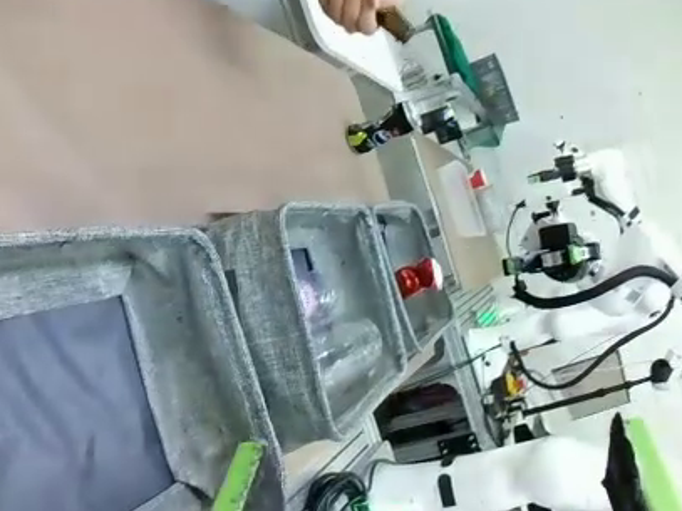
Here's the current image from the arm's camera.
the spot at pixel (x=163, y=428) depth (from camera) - 45 centimetres.
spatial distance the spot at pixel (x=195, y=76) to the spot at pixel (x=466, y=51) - 330 centimetres.
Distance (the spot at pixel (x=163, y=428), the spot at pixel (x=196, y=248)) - 14 centimetres.
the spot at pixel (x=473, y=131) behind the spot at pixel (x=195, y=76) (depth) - 203 centimetres.
